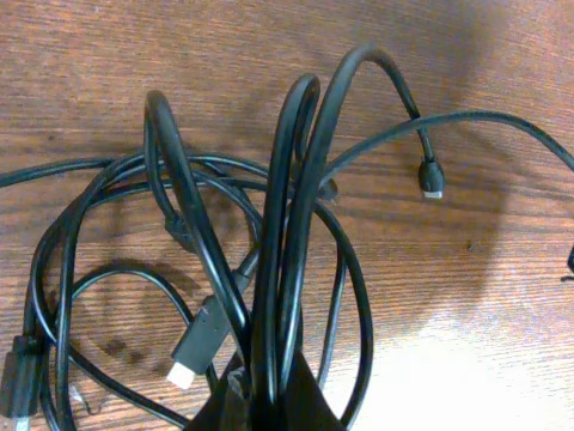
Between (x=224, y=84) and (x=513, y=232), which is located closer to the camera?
(x=224, y=84)

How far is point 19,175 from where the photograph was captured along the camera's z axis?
121mm

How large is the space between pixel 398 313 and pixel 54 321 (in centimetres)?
13.6

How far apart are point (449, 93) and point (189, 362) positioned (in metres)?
0.17

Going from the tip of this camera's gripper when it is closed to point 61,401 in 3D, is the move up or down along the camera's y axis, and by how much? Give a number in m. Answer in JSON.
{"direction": "down", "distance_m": 0.024}

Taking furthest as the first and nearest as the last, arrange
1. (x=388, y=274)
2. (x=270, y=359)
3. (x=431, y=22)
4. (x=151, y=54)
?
(x=431, y=22) > (x=388, y=274) > (x=151, y=54) > (x=270, y=359)

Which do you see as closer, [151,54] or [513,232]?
[151,54]

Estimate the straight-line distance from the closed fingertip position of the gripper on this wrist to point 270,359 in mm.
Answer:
27

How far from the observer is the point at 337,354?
162 mm

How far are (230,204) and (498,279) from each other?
14.4 centimetres

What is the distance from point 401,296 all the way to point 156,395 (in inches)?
4.31

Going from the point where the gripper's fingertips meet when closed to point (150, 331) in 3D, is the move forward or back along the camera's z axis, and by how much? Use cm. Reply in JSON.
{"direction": "forward", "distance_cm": 3.9}

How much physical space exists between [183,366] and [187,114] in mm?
91

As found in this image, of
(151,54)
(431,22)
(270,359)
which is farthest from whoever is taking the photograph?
(431,22)

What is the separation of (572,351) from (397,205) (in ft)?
0.46

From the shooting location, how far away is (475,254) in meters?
0.20

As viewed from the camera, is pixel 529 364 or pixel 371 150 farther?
pixel 529 364

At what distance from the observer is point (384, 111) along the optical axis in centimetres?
18.0

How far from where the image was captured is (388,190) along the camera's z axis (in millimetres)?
177

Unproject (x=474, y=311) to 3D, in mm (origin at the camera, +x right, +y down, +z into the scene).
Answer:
(92, 47, 193)

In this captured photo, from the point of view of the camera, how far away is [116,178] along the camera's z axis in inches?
5.11

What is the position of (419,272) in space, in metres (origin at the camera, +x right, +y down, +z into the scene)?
(0.061, 0.026, 0.181)

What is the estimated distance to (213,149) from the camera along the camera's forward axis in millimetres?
148

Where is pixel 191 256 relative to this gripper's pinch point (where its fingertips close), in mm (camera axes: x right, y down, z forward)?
(-32, -19, 47)

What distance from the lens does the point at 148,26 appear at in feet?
0.46

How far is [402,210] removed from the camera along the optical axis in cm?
18.0

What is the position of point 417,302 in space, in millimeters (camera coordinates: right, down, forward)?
(60, 40, 180)
